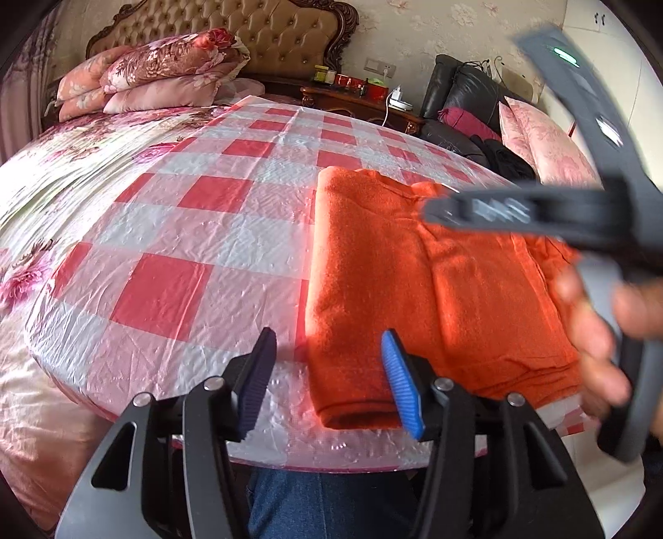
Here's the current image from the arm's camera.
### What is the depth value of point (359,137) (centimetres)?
40.2 centimetres

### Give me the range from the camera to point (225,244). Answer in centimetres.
16.5 centimetres

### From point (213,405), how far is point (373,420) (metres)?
0.071 metres

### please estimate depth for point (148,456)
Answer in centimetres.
4.3 centimetres

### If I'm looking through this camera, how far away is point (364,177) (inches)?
9.0 inches

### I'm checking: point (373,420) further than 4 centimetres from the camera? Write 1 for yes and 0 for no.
1

